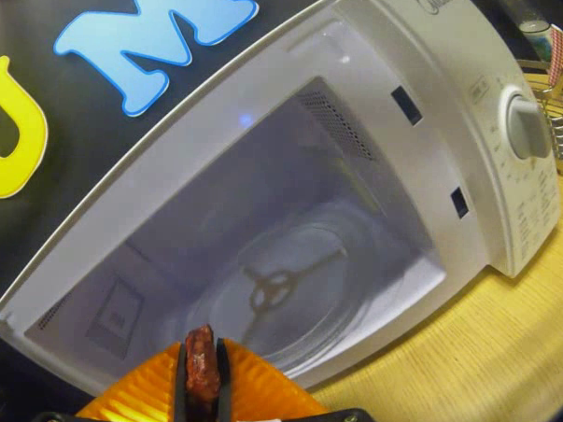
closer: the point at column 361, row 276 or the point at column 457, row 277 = the point at column 457, row 277
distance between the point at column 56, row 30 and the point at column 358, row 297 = 29 inches
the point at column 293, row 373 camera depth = 8 inches
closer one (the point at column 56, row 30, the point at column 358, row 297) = the point at column 358, row 297
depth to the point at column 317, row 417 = 3 inches
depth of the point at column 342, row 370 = 9 inches
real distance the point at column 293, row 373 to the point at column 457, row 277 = 6 inches
